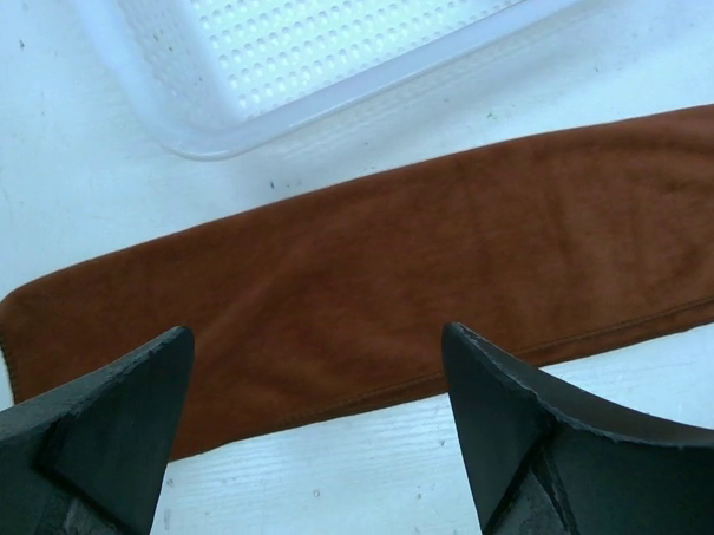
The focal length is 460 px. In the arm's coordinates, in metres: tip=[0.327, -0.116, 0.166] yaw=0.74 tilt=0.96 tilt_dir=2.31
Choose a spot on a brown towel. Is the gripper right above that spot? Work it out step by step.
Brown towel: pixel (563, 242)
Where the gripper would land: (326, 322)
Offset right in the picture ≈ 0.160 m
Offset up in the picture ≈ 0.053 m
Picture right, in the arm's axes = (cos(yaw), sin(yaw)) = (cos(0.74), sin(0.74)) = (0.738, 0.674)
Picture up, in the arm's axes = (-sin(yaw), cos(yaw)) = (-0.674, 0.738)
Move = offset right * picture right + offset up * picture up = 0.160 * (0.738, 0.674) + 0.053 * (-0.674, 0.738) = (0.082, 0.147) m
Goal = tip + move = (0.327, -0.116) + (0.082, 0.147) = (0.409, 0.031) m
Distance to move = sqrt(0.082^2 + 0.147^2) = 0.168 m
Lined up (within 0.02 m)? 0.168 >= 0.02, so no
